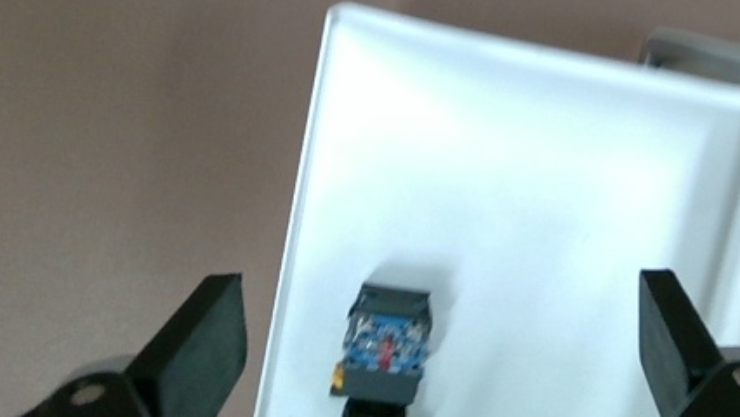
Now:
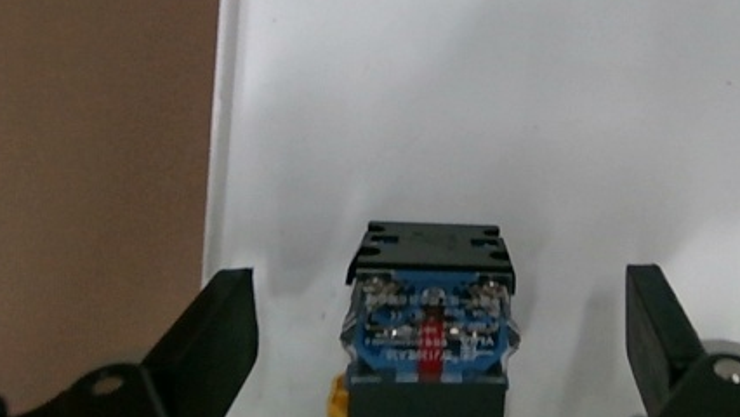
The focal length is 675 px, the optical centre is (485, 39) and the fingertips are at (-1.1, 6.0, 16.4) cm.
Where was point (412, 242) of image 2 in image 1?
[383, 298]
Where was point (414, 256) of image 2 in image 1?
[383, 306]
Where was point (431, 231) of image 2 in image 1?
[394, 292]
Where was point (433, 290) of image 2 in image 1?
[390, 325]
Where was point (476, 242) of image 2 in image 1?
[416, 301]
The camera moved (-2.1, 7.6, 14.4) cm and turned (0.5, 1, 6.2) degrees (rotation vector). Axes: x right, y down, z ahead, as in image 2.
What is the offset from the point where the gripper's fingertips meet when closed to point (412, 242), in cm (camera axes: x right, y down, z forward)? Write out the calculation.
In image 1: (383, 298)
Lens distortion: small
With the camera's turn undone = (383, 298) rotated by (-0.5, -1, -6.2) degrees = (400, 316)
Parallax in y = 316 - 242 = 74 px
Pixels from centre = 316 - 39 = 277 px
Depth = (focal length × move down - pixels from centre × move ahead) / parallax = (675 × 7.6 - 277 × 14.4) / 74 = (5130 - 3988.8) / 74 = 1141.2 / 74 = 15.4 cm
Right of the camera = (x - centre x) × depth / focal length = (412 - 485) × 15.4 / 675 = -1.7 cm
Down from the camera = (y - centre y) × depth / focal length = (242 - 39) × 15.4 / 675 = 4.6 cm
Offset = (right, down, depth) - fingertips = (-1.7, 4.6, 15.4) - (-1.1, 6.0, 16.4) = (-0.6, -1.4, -1.0) cm
Would closing now pinch that exact spot? maybe
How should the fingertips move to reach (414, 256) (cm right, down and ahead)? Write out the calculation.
In image 1: (383, 306)
Lens distortion: small
With the camera's turn undone = (383, 306) rotated by (-0.5, -1, -6.2) degrees = (401, 324)
Parallax in y = 324 - 256 = 68 px
Pixels from centre = 324 - 39 = 285 px
Depth = (focal length × move down - pixels from centre × move ahead) / parallax = (675 × 7.6 - 285 × 14.4) / 68 = (5130 - 4104) / 68 = 1026 / 68 = 15.1 cm
Right of the camera = (x - centre x) × depth / focal length = (414 - 485) × 15.1 / 675 = -1.6 cm
Down from the camera = (y - centre y) × depth / focal length = (256 - 39) × 15.1 / 675 = 4.9 cm
Offset = (right, down, depth) - fingertips = (-1.6, 4.9, 15.1) - (-1.1, 6.0, 16.4) = (-0.5, -1.1, -1.3) cm
Would closing now pinch that exact spot? maybe
